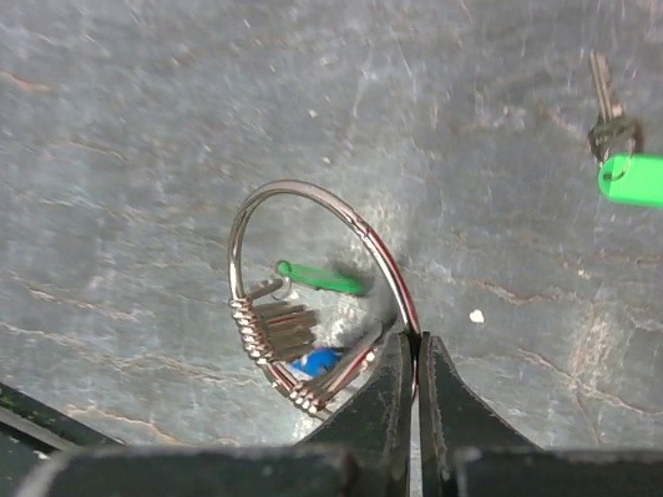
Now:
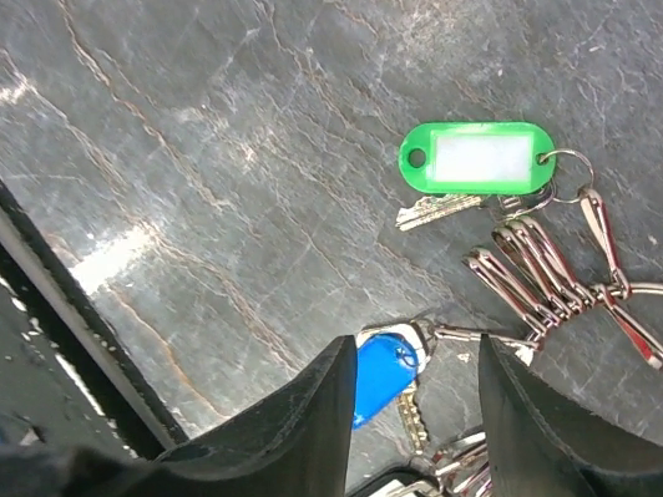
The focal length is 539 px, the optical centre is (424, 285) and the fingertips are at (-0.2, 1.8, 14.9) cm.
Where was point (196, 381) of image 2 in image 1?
[179, 436]
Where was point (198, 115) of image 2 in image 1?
[100, 278]
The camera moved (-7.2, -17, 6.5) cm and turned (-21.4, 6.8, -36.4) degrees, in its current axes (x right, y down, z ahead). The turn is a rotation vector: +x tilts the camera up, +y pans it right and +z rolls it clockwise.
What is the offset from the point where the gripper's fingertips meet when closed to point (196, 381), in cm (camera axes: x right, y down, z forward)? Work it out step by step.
Match in image 1: (179, 436)
Lens distortion: small
Corrected for the turn = (179, 436) rotated by (21.4, -6.8, 36.4) degrees = (113, 36)
Shift in y = 36 - 381 = -345 px
Pixels from centre = 36 - 285 = -249 px
Depth = (focal length * move down - pixels from centre * move ahead) / shift = (539 * (-17) - (-249) * 6.5) / (-345) = (-9163 - (-1618.5)) / (-345) = -7544.5 / (-345) = 21.9 cm
Right of the camera = (x - centre x) * depth / focal length = (196 - 424) * 21.9 / 539 = -9.3 cm
Down from the camera = (y - centre y) * depth / focal length = (381 - 285) * 21.9 / 539 = 3.9 cm
Offset = (right, down, depth) - fingertips = (-9.3, 3.9, 21.9) - (-0.2, 1.8, 14.9) = (-9.1, 2.1, 7.0) cm
If I closed now, would that point be between the fingertips? no
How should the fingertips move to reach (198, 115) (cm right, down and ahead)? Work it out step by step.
Match in image 1: (100, 278)
Lens distortion: small
Corrected for the turn = (100, 278) rotated by (21.4, -6.8, 36.4) degrees = (104, -206)
Shift in y = -206 - 115 = -321 px
Pixels from centre = -206 - 285 = -491 px
Depth = (focal length * move down - pixels from centre * move ahead) / shift = (539 * (-17) - (-491) * 6.5) / (-321) = (-9163 - (-3191.5)) / (-321) = -5971.5 / (-321) = 18.6 cm
Right of the camera = (x - centre x) * depth / focal length = (198 - 424) * 18.6 / 539 = -7.8 cm
Down from the camera = (y - centre y) * depth / focal length = (115 - 285) * 18.6 / 539 = -5.9 cm
Offset = (right, down, depth) - fingertips = (-7.8, -5.9, 18.6) - (-0.2, 1.8, 14.9) = (-7.6, -7.7, 3.7) cm
If I closed now, would that point be between the fingertips? no
